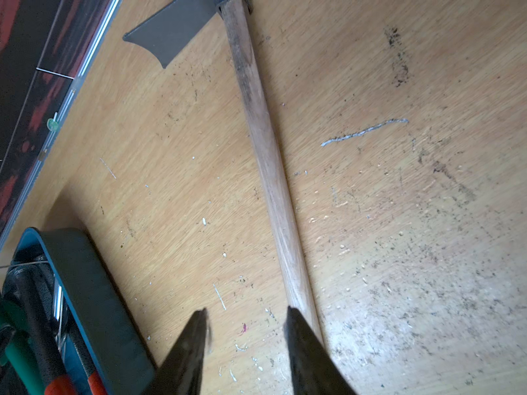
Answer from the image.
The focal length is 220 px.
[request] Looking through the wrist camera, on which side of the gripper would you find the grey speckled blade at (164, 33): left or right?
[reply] left
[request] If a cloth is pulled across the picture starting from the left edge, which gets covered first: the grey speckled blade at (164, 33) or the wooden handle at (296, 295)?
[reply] the grey speckled blade
